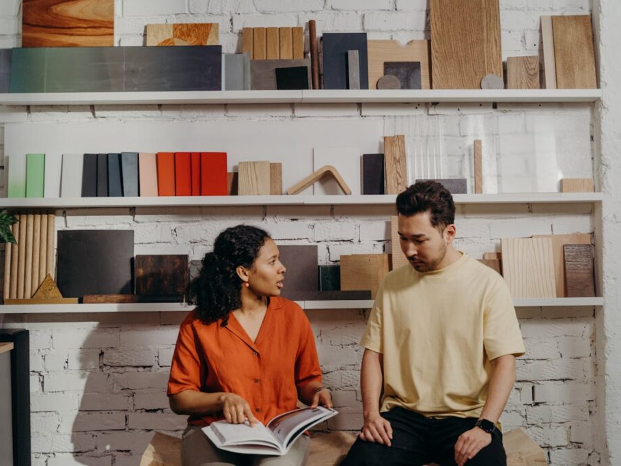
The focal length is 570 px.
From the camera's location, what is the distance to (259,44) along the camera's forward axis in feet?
7.97

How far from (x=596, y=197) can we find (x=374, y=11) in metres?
1.23

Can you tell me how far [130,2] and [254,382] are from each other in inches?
68.4

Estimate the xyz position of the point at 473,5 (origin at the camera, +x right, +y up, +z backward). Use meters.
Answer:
(0.70, 0.98, -2.42)

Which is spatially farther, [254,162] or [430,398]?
[254,162]

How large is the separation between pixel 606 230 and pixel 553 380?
68cm

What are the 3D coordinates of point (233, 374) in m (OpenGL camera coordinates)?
(-0.25, -0.47, -1.87)

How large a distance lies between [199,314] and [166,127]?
950mm

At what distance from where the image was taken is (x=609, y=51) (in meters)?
2.37

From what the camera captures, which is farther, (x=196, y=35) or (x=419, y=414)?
(x=196, y=35)

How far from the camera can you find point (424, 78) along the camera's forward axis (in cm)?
242

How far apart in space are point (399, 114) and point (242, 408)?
4.65 ft

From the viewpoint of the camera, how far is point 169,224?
8.14ft

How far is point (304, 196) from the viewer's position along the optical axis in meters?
2.34

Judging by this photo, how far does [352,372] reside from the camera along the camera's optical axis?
244cm

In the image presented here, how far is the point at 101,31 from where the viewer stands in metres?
2.46

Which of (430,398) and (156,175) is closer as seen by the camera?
(430,398)

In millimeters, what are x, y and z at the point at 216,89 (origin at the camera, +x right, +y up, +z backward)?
(-393, 598, -2382)

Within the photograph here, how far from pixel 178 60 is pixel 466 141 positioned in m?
1.27

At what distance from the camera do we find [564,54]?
239 cm

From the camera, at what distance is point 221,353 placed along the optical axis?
6.17 ft
